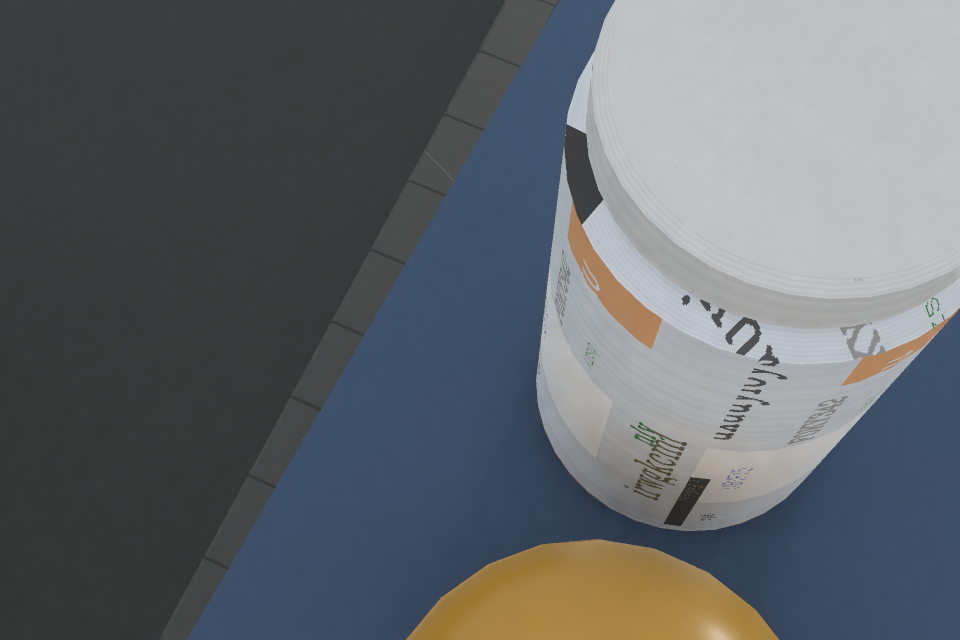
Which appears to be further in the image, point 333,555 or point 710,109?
point 333,555

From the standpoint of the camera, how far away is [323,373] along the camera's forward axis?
0.668 metres

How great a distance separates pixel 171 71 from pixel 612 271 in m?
1.332

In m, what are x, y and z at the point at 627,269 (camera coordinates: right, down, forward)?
(0.021, -0.007, 0.192)

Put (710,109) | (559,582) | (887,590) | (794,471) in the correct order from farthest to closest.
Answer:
(887,590)
(794,471)
(559,582)
(710,109)

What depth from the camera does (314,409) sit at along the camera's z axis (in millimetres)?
661

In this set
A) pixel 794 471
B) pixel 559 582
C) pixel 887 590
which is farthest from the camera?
pixel 887 590

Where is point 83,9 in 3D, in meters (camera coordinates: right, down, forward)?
(-0.441, -0.345, 1.478)

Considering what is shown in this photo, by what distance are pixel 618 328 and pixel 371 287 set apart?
48.5 cm

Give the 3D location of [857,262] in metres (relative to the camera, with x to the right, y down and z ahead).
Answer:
(0.049, -0.007, 0.172)

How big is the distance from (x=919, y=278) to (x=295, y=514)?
6.60 inches

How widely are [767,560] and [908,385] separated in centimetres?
5.5

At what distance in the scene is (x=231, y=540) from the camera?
0.637 meters

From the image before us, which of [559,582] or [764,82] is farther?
[559,582]

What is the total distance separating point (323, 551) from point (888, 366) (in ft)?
0.470

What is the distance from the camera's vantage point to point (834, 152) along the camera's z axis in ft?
0.584

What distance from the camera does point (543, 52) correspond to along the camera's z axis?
34.3 cm

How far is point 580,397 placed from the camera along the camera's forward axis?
0.820ft

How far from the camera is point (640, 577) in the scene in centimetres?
22.9

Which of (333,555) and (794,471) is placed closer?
(794,471)

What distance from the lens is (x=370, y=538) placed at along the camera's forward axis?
0.297 metres

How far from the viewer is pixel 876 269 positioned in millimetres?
172

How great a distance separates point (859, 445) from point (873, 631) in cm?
4.2
